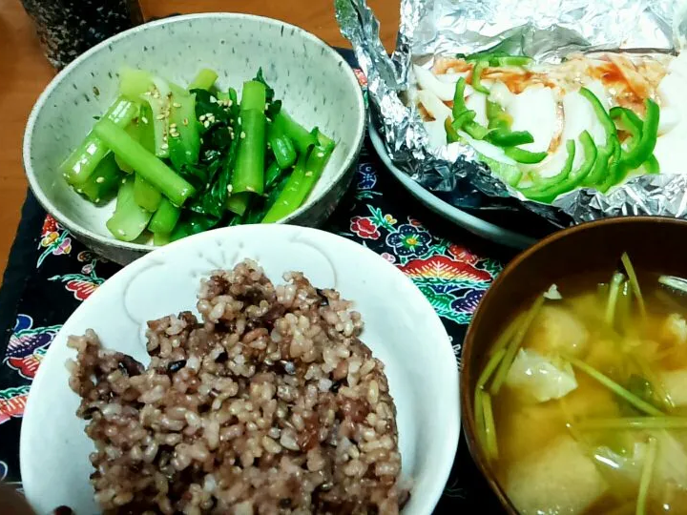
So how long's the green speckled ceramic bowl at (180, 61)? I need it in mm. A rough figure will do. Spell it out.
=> one hundred fifty-five millimetres
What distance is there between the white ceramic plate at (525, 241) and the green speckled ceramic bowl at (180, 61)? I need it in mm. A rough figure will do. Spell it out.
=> one hundred ninety-one millimetres
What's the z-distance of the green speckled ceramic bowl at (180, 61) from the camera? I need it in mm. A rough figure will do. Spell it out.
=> four hundred twenty-three millimetres
